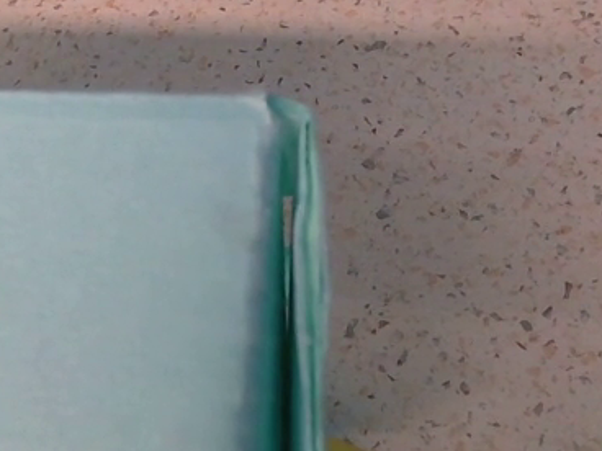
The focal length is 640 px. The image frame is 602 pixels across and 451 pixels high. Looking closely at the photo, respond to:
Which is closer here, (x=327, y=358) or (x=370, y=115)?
(x=327, y=358)

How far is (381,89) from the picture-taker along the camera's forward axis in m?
0.211

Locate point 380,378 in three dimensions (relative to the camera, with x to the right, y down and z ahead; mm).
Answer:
(22, 42, 176)

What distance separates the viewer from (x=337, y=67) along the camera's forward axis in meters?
0.215

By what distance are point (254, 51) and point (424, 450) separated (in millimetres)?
139

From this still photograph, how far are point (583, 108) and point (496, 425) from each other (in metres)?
0.100

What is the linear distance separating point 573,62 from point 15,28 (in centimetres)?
19.8

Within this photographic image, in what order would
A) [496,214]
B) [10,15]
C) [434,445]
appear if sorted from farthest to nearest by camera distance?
1. [10,15]
2. [496,214]
3. [434,445]

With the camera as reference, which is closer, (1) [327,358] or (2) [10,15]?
(1) [327,358]

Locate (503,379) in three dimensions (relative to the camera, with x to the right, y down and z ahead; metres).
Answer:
(0.054, 0.041, 0.173)

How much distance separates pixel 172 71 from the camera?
22.2 cm

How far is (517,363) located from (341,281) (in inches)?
2.08

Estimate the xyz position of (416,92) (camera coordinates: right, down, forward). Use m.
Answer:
(0.037, -0.043, 0.209)

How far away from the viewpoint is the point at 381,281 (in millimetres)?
186

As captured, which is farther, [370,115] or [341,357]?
[370,115]

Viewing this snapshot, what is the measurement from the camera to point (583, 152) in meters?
0.195

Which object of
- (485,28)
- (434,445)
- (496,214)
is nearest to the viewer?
(434,445)

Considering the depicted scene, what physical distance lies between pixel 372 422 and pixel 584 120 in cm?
11.2

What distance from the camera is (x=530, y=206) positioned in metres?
0.190

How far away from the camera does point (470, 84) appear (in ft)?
0.682

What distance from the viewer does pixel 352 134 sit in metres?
0.205

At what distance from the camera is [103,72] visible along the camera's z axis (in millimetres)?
225

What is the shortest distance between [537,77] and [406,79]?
0.041 metres
